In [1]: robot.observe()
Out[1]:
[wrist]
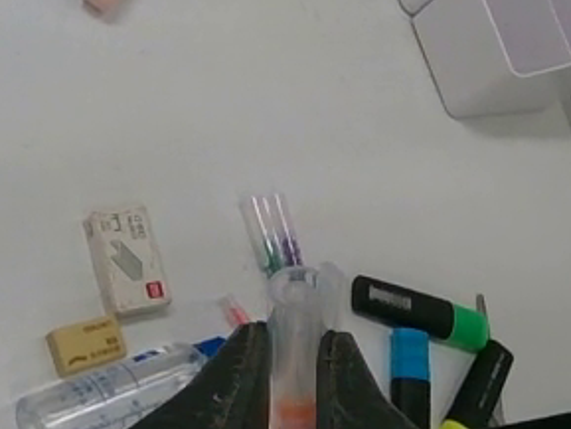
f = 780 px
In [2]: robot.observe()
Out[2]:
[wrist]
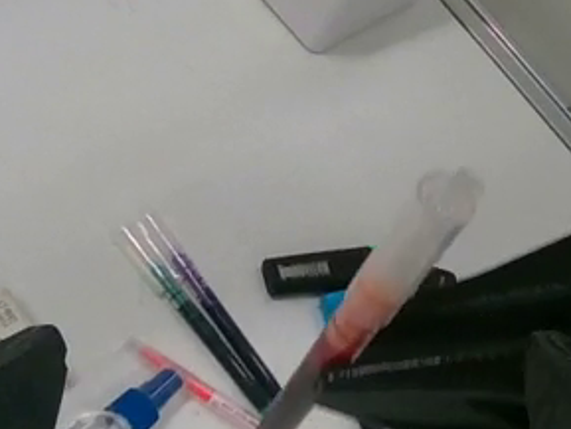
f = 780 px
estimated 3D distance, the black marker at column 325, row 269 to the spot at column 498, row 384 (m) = 0.31
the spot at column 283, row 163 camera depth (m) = 0.51
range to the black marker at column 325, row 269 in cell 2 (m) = 0.47
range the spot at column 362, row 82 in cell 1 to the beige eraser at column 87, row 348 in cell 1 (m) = 0.30
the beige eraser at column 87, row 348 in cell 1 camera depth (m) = 0.37
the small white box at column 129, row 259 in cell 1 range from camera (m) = 0.39
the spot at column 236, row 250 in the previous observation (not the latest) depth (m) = 0.45
